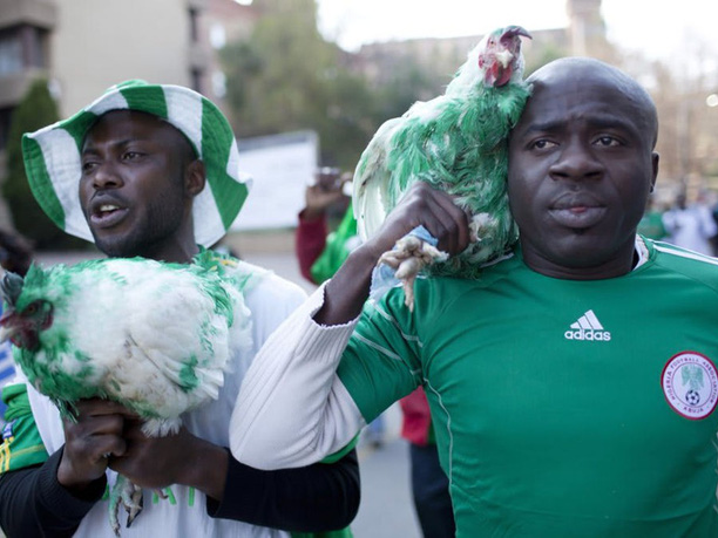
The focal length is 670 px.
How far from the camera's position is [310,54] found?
27.2m

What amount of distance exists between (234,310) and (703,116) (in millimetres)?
49478

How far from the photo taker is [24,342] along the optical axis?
3.95ft

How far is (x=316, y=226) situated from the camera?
411cm

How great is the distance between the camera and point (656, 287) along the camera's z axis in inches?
58.5

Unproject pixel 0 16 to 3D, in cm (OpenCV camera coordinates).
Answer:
(-1237, -871, 2285)

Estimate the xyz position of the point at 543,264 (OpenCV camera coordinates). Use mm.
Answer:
(416, -11, 1517)

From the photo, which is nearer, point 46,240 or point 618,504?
point 618,504

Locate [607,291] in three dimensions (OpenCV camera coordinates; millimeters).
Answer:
(546, 49, 1485)

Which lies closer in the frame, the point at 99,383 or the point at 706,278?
the point at 99,383

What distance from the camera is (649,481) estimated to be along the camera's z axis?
136cm

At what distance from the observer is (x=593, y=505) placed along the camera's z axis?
135cm

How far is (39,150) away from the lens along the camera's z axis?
193 centimetres

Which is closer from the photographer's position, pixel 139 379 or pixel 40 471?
pixel 139 379

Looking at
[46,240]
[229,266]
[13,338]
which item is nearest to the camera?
[13,338]

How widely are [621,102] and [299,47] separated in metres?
27.4

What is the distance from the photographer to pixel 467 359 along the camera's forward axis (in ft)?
4.75

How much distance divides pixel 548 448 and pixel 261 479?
0.64m

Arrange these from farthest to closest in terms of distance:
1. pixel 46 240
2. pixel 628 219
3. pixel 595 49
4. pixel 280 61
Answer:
pixel 595 49 > pixel 280 61 > pixel 46 240 > pixel 628 219

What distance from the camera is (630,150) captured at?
1432 millimetres

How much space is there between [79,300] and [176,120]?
78cm

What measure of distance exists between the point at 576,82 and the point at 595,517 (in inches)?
35.3

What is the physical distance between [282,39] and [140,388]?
28.1 meters
